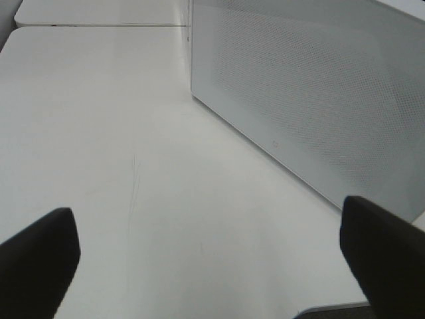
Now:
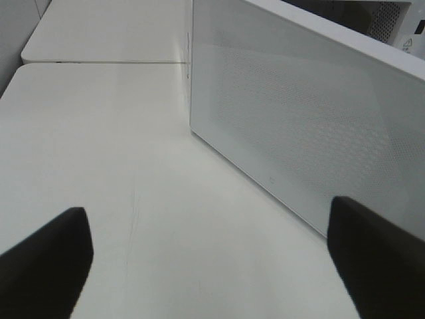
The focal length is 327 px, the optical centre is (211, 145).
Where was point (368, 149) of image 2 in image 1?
[376, 108]
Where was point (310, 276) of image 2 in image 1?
[311, 239]
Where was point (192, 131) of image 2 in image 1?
[193, 96]
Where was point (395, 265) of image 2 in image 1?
on the gripper
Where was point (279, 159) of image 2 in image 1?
[282, 122]
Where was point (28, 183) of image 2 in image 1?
[28, 148]
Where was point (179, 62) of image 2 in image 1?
[179, 25]
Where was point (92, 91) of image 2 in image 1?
[89, 55]
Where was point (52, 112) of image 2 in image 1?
[49, 77]
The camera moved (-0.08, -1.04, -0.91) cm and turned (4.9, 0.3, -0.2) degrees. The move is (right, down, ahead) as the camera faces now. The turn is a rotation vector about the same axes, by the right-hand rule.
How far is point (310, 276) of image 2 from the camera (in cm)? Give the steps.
Match in image 1: (311, 239)
Lens distortion: small
Without the rotation = (311, 239) rotated by (-4.9, -0.3, 0.2) degrees = (312, 270)
Disparity in y = 270 − 276 = -6 px, too small to triangulate
Estimated depth ≈ 39.6 cm
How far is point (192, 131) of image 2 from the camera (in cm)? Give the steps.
Match in image 1: (193, 96)
Lens distortion: small
Without the rotation = (193, 96) rotated by (-4.9, -0.3, 0.2) degrees = (192, 124)
Disparity in y = 124 − 131 = -7 px, too small to triangulate
Estimated depth ≈ 57.0 cm
